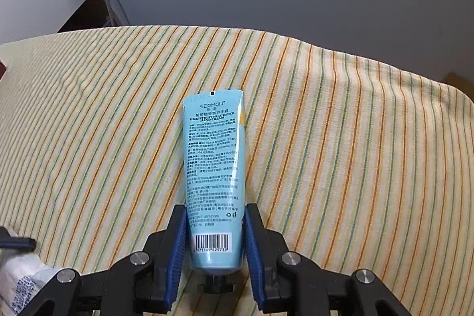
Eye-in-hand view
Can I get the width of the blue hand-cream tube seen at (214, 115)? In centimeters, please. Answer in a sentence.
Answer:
The width of the blue hand-cream tube seen at (214, 115) is 2.8 centimeters.
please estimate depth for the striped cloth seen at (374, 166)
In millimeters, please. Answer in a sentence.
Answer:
The estimated depth of the striped cloth seen at (374, 166) from the camera is 120 millimeters.
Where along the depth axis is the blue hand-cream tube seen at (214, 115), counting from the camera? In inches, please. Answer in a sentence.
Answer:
Along the camera's viewing axis, the blue hand-cream tube seen at (214, 115) is 5.0 inches out.
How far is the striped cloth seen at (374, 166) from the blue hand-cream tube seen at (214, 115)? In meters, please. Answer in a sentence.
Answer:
The actual distance between the striped cloth seen at (374, 166) and the blue hand-cream tube seen at (214, 115) is close to 0.097 meters.
